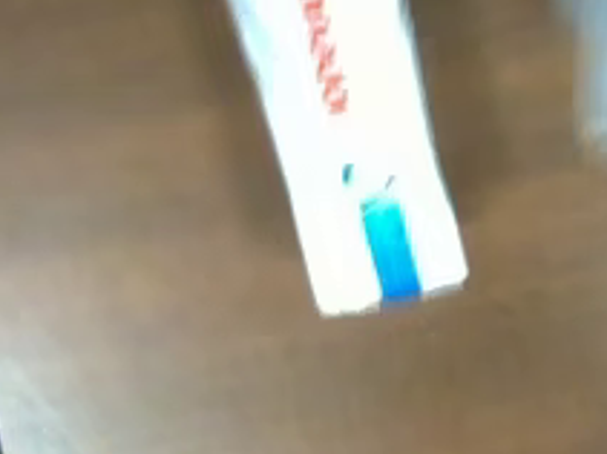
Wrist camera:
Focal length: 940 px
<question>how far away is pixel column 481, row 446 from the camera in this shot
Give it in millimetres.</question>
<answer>374</answer>
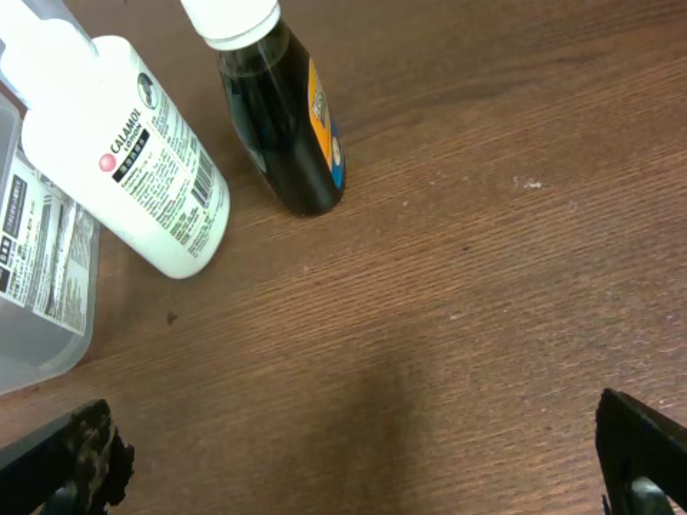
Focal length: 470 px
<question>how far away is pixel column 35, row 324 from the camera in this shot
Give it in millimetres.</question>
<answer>193</answer>
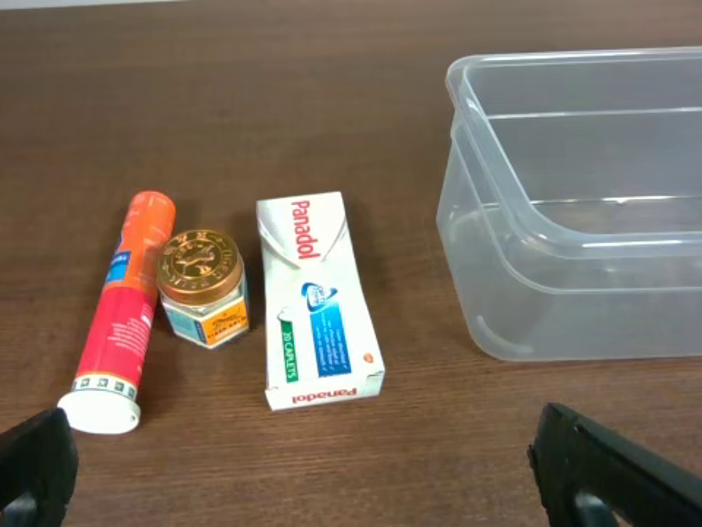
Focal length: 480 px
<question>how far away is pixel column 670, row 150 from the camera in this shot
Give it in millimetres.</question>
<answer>301</answer>
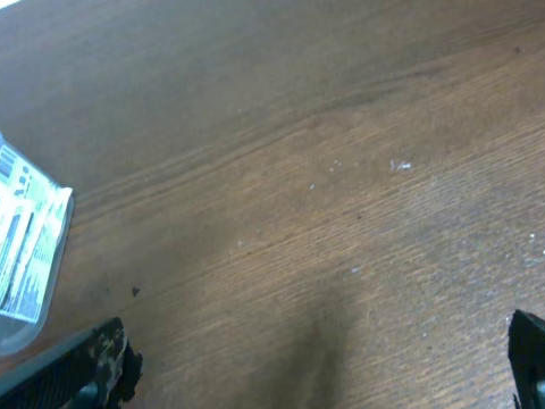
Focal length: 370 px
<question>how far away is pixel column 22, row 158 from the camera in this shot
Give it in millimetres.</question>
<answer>237</answer>
